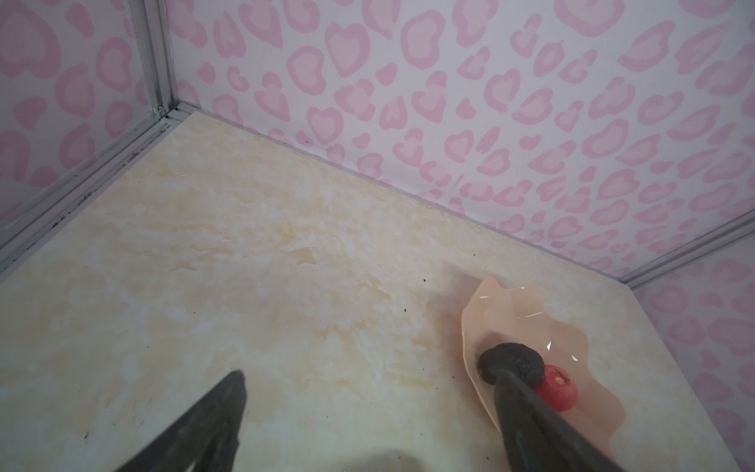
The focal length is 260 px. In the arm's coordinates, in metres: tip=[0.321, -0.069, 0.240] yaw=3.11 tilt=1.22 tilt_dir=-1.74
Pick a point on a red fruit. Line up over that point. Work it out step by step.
Red fruit: pixel (557, 389)
Where the gripper would land: (276, 452)
Error right in the image ≈ 0.343 m
Error up in the image ≈ 0.066 m
Image right, in the arm's axes = (cos(yaw), sin(yaw)) = (cos(3.11), sin(3.11)) = (-1.000, 0.032)
Image up, in the arm's axes = (-sin(yaw), cos(yaw)) = (-0.032, -1.000)
Move = error right × image right + error up × image up = 0.343 × (-1.000, 0.032) + 0.066 × (-0.032, -1.000) = (-0.345, -0.055) m
Goal = tip + move = (0.321, -0.069) + (-0.345, -0.055) = (-0.024, -0.124) m
Distance to move = √((-0.345)² + (-0.055)²) = 0.349 m
Lined up to begin with (within 0.02 m)? 0.349 ≥ 0.02, so no
